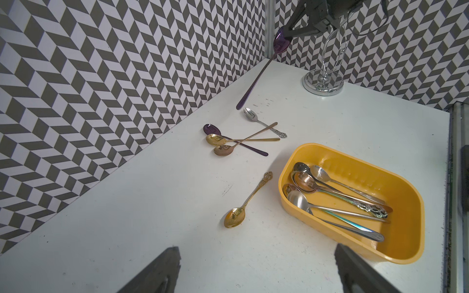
If this image were a map with north pointing down, which of the gold spoon near <235, 217> or the dark purple spoon near <210, 129> would lie further north?

the gold spoon

From the camera's perspective, should a hand pushing the dark purple spoon near <210, 129> sideways away from the gripper start on its right or left side?

right

Starting a slow upward pan at the bottom of the picture, which would a viewer see before the other: the dark purple spoon near <210, 129> or the gold spoon near <235, 217>?

the gold spoon

